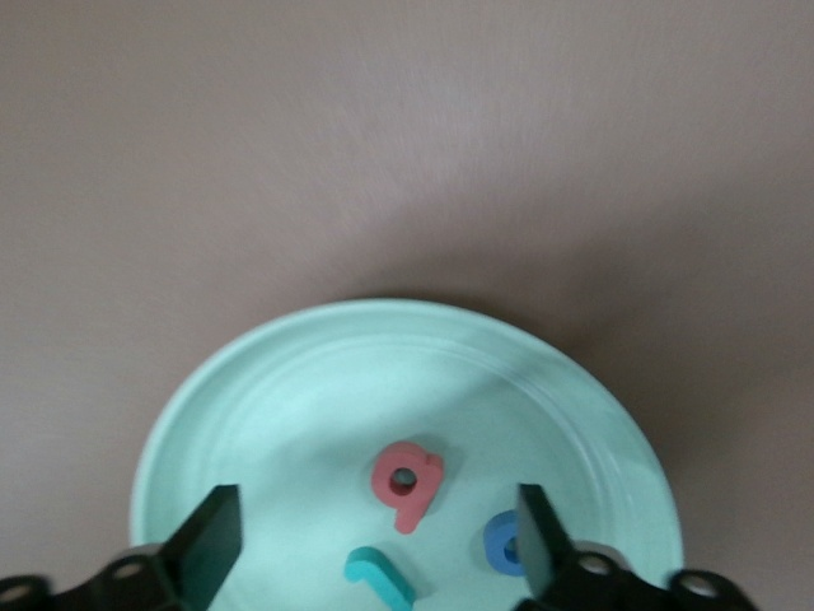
Q: State whether the green plate located at (286, 416) appears left or right of the gripper.
A: right
B: left
A: B: left
